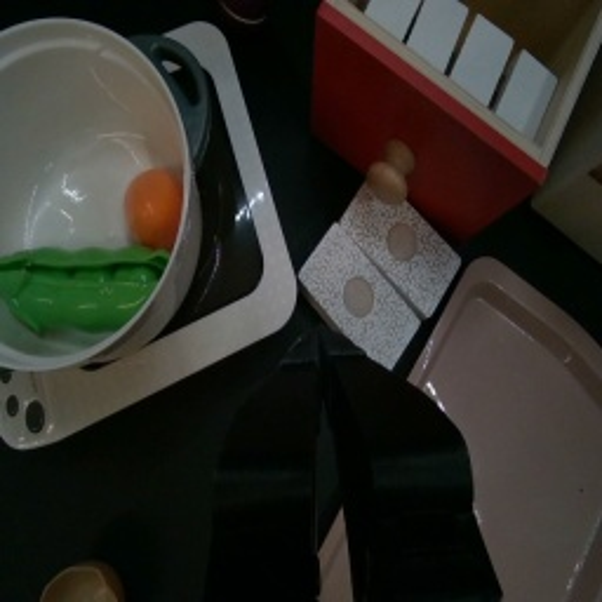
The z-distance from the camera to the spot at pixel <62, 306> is 19.6 cm.
